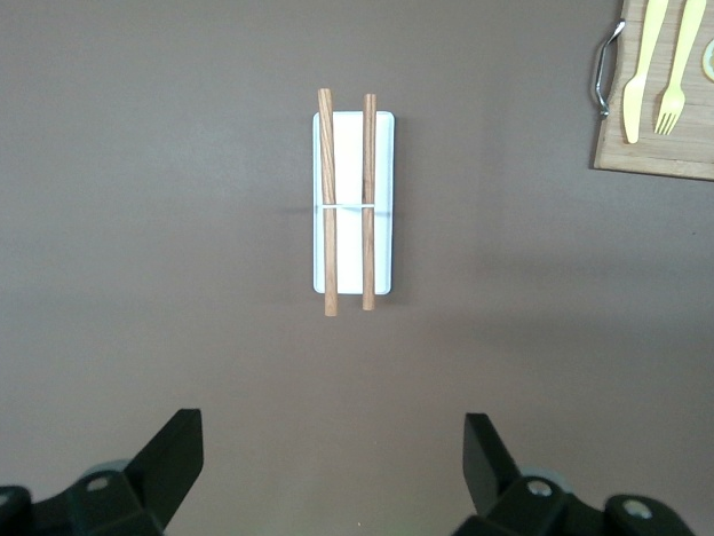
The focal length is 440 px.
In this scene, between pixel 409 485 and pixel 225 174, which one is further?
pixel 409 485

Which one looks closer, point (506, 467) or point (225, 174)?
point (506, 467)

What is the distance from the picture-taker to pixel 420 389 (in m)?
0.63

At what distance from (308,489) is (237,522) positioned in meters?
0.13

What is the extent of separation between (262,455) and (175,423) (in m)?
0.58

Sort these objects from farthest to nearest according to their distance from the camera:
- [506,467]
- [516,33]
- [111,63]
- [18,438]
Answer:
1. [18,438]
2. [111,63]
3. [516,33]
4. [506,467]

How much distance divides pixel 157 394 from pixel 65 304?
0.618 ft

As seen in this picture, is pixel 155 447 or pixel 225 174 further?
pixel 225 174

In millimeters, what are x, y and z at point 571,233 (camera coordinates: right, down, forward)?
(286, -46, 586)

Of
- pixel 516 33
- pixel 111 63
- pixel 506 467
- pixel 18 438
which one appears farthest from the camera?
pixel 18 438

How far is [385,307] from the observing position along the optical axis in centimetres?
61.9

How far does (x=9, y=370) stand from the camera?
2.207 ft

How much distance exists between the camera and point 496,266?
1.968ft

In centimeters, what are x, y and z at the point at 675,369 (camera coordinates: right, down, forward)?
(44.0, 14.0, 60.1)

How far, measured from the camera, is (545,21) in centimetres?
55.1

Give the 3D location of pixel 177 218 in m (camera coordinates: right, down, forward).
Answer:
(-0.250, -0.070, 0.622)

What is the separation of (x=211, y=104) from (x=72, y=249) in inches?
11.43

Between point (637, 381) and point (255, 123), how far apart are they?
24.98 inches

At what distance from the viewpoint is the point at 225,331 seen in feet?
2.10

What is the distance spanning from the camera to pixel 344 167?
568 millimetres

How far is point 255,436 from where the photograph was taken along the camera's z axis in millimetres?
661

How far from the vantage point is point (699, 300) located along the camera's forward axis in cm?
58.6

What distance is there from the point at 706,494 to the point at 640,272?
0.34m
